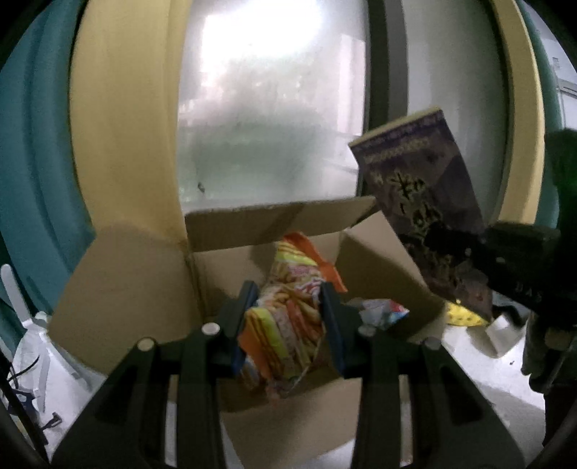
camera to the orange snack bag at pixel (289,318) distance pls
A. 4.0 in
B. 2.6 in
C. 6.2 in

A.

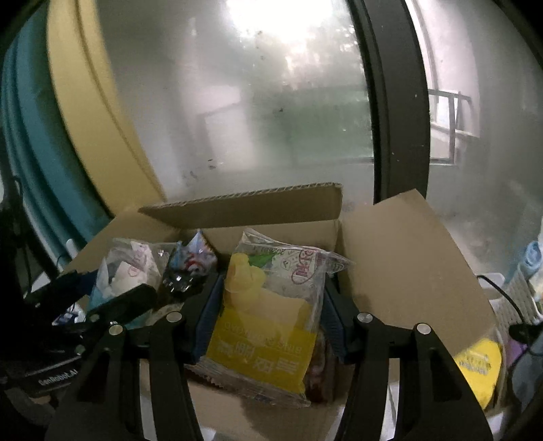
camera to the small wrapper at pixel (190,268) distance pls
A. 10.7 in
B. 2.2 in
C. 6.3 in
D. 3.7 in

A.

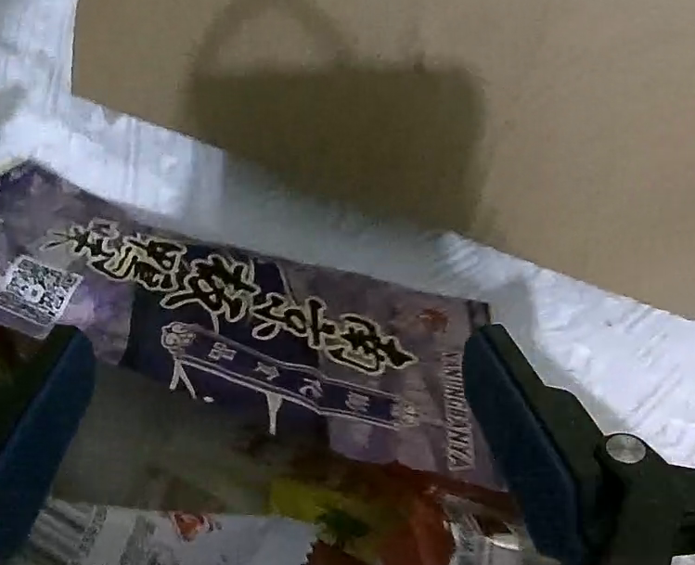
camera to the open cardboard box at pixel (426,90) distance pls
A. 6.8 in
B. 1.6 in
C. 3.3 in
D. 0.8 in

A.

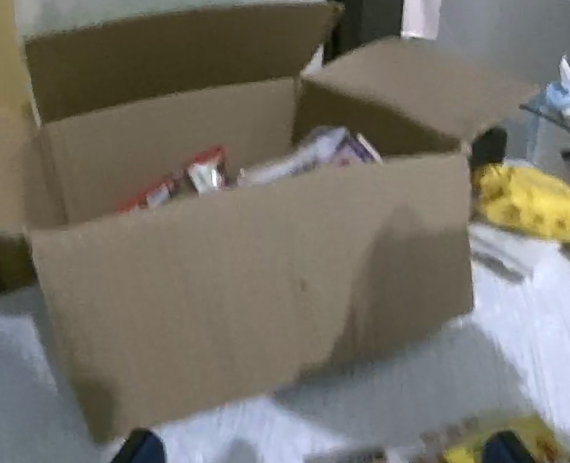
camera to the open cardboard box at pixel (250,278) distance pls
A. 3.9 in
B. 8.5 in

B.

